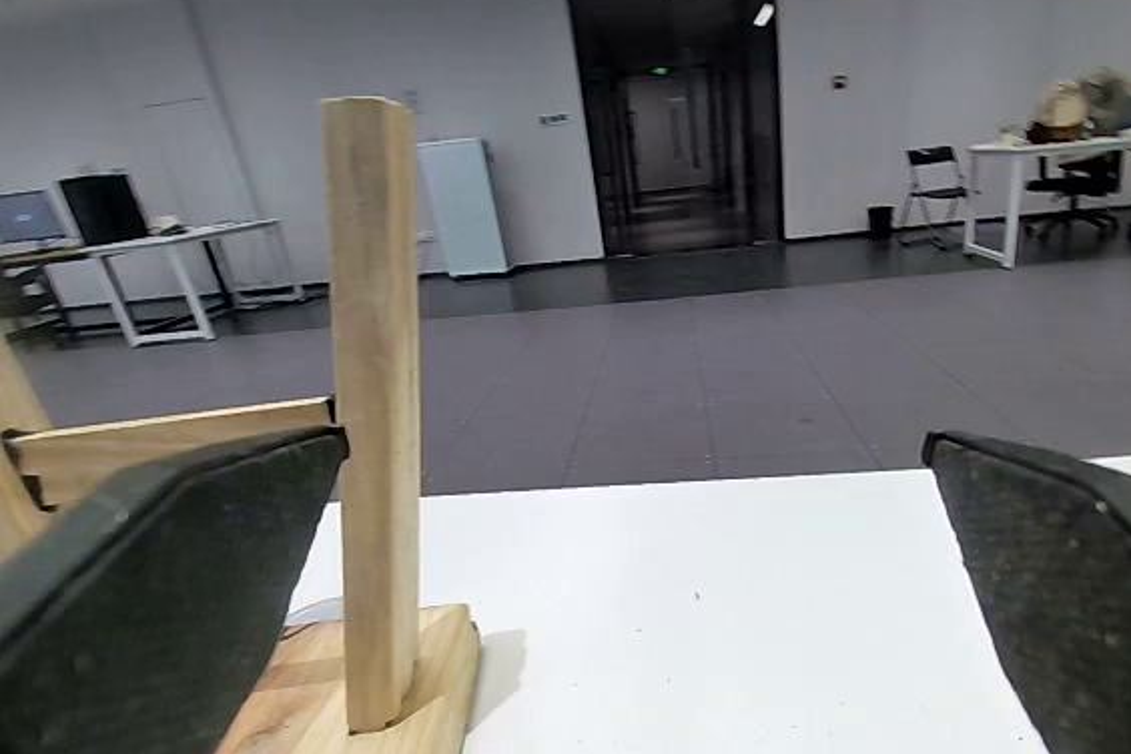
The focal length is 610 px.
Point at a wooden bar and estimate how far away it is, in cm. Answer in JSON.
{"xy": [367, 129], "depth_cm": 18.7}
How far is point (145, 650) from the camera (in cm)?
5.7
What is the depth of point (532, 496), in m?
0.41
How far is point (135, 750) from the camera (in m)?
0.06
